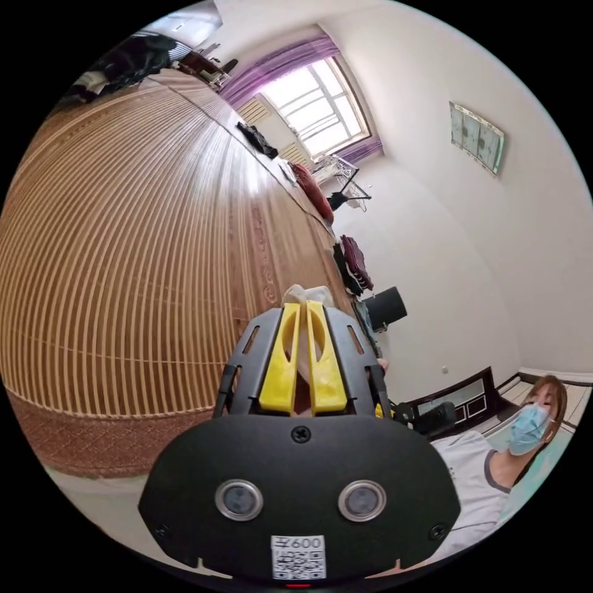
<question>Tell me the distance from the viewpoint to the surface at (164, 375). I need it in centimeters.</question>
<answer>23.8 cm</answer>
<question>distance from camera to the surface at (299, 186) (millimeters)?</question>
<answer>2055 mm</answer>
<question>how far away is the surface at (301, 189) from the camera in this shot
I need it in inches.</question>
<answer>80.4 in</answer>
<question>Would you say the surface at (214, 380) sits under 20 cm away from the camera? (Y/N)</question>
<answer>N</answer>
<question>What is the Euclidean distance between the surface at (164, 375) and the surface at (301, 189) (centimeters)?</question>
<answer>244.9 cm</answer>
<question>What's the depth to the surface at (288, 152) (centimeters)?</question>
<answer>420.4 cm</answer>
